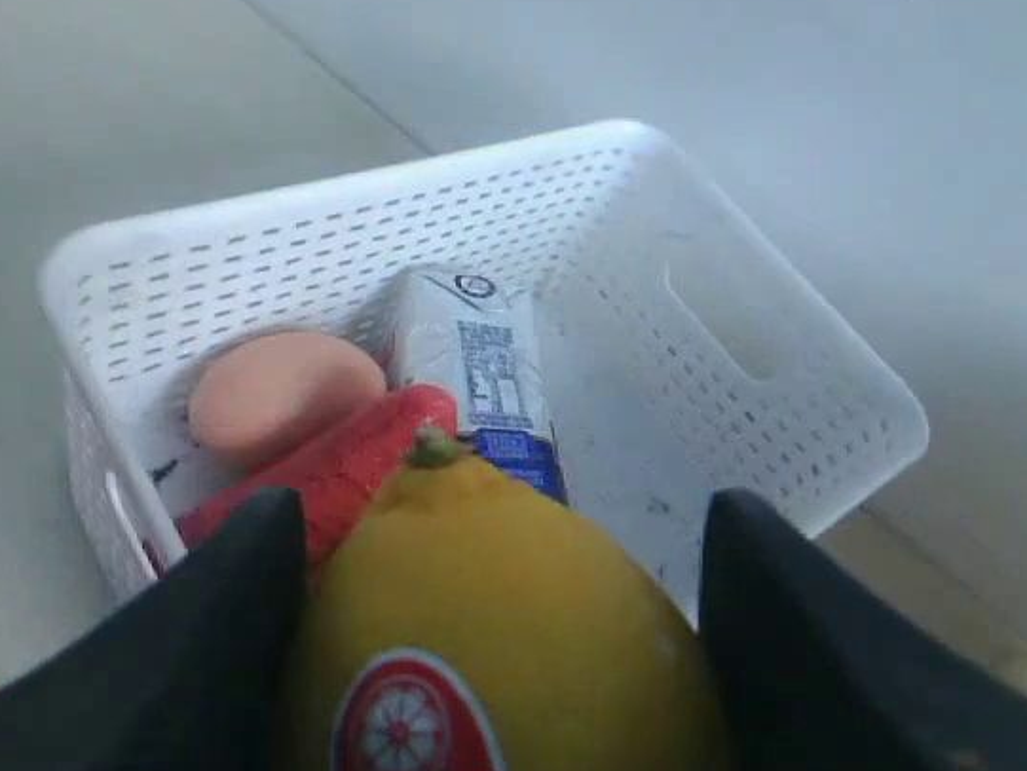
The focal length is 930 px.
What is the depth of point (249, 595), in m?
0.093
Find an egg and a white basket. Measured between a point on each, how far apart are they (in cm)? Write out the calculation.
Egg: pixel (289, 384), depth ≈ 25.9 cm
White basket: pixel (648, 274), depth ≈ 34.0 cm
Difference in the image plane ≈ 11.7 cm
Depth difference = 34.0 - 25.9 = 8.1 cm
Total distance = sqrt(difference in the image plane^2 + depth difference^2) = sqrt(11.7^2 + 8.1^2) = 14.2 cm
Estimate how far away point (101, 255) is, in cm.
21.2
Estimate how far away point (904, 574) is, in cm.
35.8
